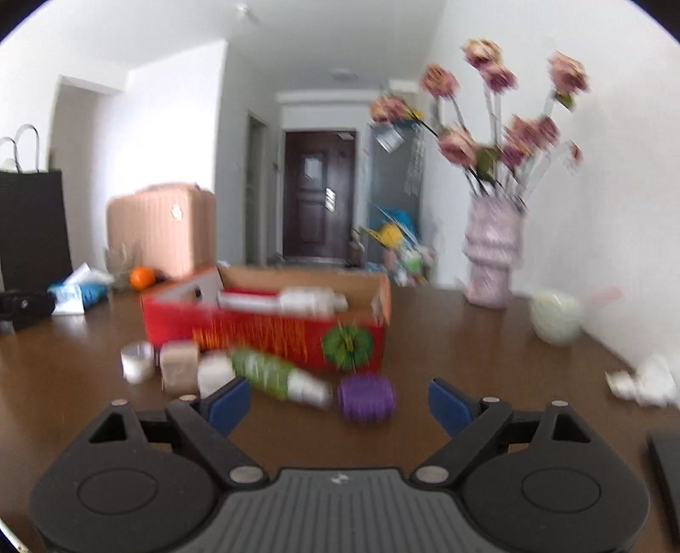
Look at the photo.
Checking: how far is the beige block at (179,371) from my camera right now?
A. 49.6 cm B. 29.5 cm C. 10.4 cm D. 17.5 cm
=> B.
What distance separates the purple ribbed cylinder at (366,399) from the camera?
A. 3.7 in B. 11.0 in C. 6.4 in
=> B.
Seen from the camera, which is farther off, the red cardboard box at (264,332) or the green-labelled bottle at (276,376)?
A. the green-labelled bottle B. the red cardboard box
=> B.
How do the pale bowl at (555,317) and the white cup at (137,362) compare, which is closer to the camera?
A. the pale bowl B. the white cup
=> B.
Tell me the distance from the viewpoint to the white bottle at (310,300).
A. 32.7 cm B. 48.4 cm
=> B.
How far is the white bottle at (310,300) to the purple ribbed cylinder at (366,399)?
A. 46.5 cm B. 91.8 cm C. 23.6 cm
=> C.
